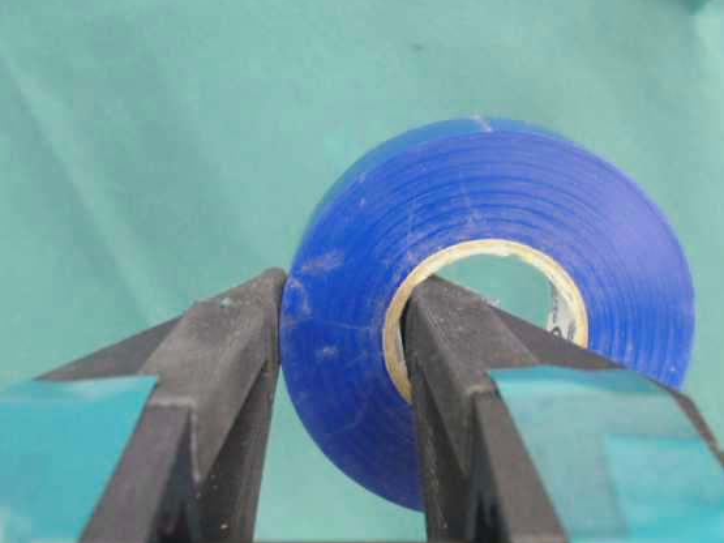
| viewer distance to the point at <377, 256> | 14 cm |
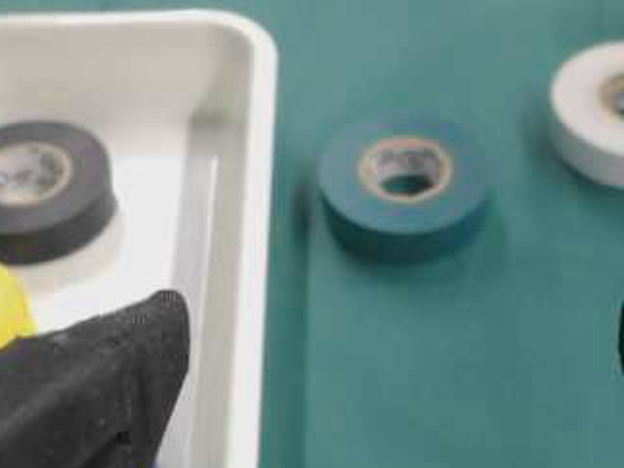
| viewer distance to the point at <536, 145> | 53 cm |
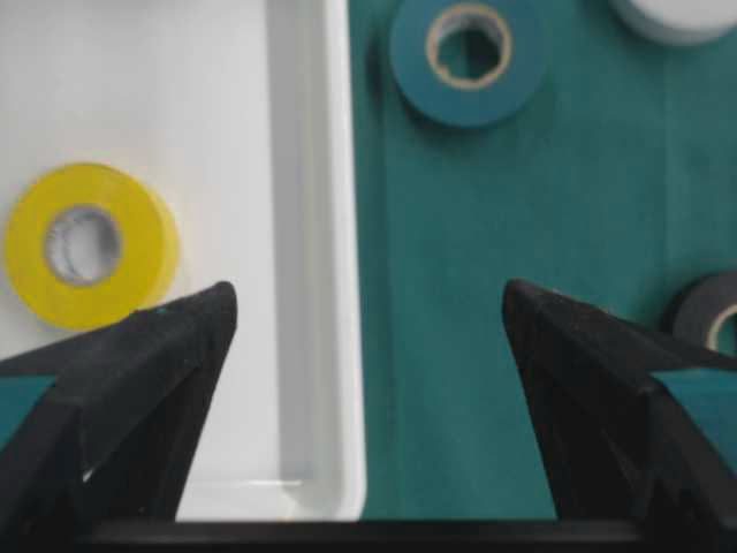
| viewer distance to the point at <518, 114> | 34 cm |
